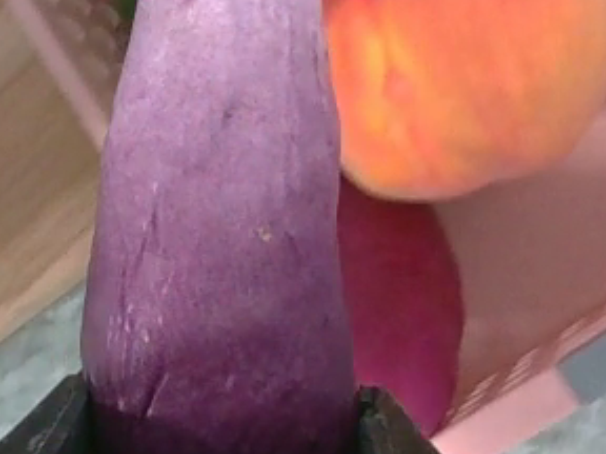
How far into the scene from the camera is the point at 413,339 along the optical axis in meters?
0.216

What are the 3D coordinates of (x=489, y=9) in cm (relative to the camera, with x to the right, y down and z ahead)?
(4.0, -4.6, 20.0)

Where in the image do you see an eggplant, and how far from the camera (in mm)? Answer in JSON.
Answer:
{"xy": [219, 183], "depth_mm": 118}

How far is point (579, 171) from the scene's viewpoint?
11.04 inches

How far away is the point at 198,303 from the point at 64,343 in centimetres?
24.8

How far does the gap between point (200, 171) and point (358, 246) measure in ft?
0.413

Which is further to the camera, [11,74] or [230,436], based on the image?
[11,74]

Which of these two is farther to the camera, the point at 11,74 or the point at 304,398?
the point at 11,74

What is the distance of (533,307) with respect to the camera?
0.928 ft

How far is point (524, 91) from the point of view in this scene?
0.204 meters

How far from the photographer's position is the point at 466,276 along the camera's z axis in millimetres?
290

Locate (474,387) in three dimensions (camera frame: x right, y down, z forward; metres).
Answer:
(0.052, 0.049, 0.278)

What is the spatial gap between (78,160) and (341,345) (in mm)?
231

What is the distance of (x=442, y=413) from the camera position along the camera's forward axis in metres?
0.218

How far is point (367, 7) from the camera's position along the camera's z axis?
8.25 inches

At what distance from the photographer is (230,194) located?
0.118m

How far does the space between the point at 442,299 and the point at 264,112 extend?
0.412ft
